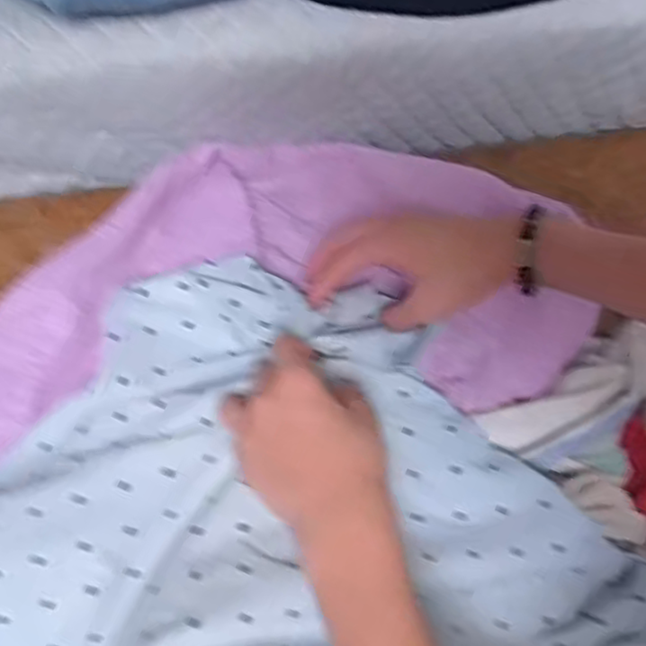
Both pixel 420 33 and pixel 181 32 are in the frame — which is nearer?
pixel 181 32

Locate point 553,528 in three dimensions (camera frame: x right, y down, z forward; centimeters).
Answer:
(14.1, 12.8, 47.3)

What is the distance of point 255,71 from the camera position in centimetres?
53.0

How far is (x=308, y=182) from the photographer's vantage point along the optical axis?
61.2cm

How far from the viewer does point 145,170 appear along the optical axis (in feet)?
1.935

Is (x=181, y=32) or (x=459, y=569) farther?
(x=181, y=32)

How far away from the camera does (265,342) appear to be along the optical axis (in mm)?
508

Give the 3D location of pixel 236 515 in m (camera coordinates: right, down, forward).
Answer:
(-0.056, 0.122, 0.444)

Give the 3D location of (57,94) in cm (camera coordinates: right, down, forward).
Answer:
(-19.6, -16.9, 48.4)

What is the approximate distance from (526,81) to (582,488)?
33.2 centimetres

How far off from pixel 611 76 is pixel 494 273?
0.972 ft

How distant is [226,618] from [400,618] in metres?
0.123

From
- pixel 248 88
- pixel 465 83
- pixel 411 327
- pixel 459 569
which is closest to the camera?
pixel 459 569

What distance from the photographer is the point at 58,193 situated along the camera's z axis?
583 mm

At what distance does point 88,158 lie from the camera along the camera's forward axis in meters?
0.548

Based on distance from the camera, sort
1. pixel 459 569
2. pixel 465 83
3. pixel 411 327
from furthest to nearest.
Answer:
pixel 465 83 → pixel 411 327 → pixel 459 569

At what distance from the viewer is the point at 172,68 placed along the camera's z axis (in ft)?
1.649

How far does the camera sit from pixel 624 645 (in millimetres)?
441

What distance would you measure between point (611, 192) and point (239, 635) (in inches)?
20.50

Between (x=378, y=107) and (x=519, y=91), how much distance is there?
123 mm

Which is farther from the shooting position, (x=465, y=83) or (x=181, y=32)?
(x=465, y=83)

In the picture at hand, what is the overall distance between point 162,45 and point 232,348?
0.747 ft

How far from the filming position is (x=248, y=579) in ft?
1.348
